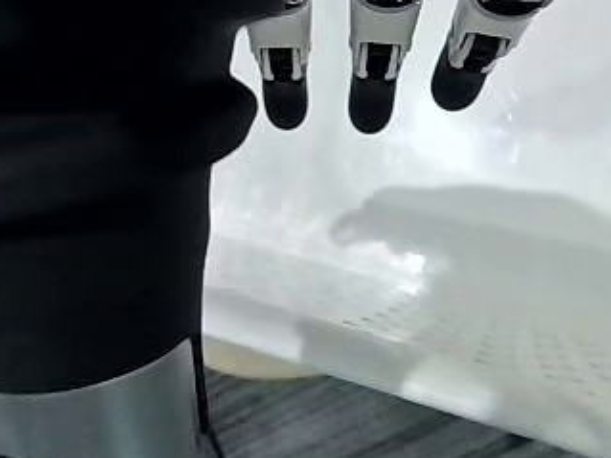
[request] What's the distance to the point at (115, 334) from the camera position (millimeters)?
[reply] It's 60 millimeters away.
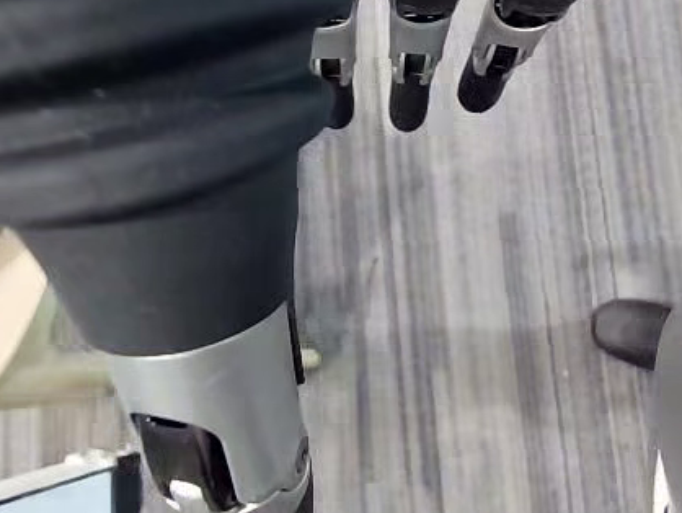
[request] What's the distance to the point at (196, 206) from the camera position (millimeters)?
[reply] It's 49 millimeters away.
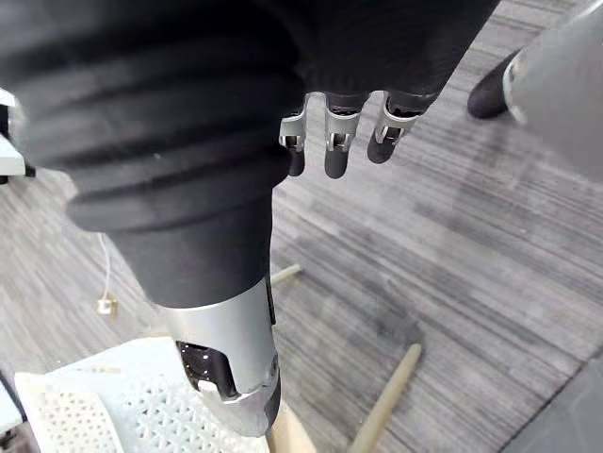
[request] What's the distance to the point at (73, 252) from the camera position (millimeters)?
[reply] It's 1508 millimeters away.
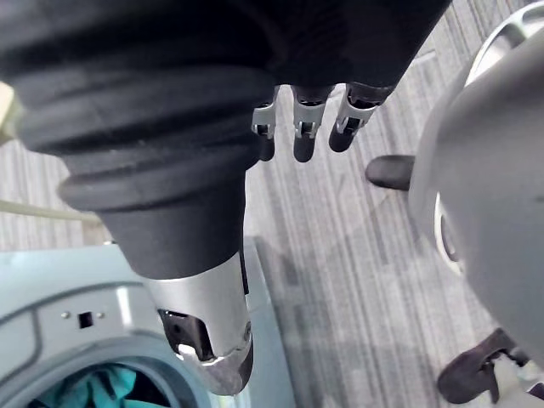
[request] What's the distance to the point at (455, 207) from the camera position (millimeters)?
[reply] It's 164 millimeters away.
